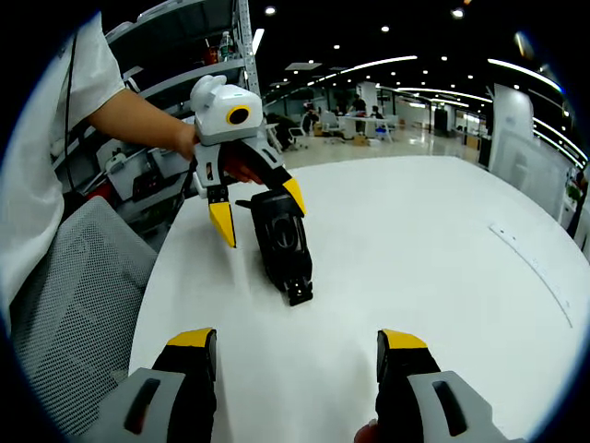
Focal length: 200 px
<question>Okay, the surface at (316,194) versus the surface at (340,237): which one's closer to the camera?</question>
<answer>the surface at (340,237)</answer>
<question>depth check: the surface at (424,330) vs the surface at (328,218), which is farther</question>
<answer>the surface at (328,218)</answer>
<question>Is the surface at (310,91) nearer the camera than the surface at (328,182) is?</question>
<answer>no</answer>
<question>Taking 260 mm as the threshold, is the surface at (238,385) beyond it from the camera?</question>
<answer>no</answer>
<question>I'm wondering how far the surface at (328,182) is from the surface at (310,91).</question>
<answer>about 5586 mm</answer>
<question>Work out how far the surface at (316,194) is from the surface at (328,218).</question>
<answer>about 103 mm</answer>
